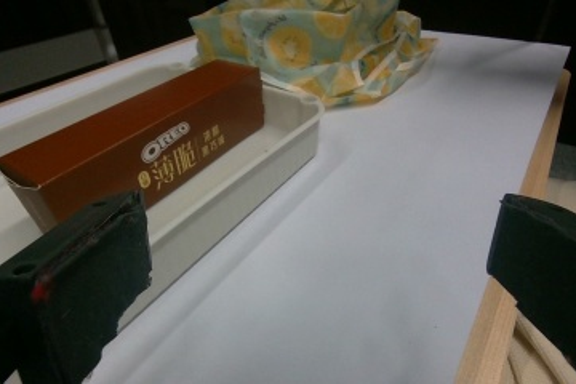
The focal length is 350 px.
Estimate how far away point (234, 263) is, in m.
0.204
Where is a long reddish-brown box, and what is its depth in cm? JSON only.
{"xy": [141, 146], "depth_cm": 22.0}
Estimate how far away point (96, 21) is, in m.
1.643
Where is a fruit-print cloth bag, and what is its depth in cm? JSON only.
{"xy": [340, 50], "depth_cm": 35.9}
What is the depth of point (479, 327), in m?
0.168
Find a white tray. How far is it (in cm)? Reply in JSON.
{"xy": [192, 218], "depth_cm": 18.6}
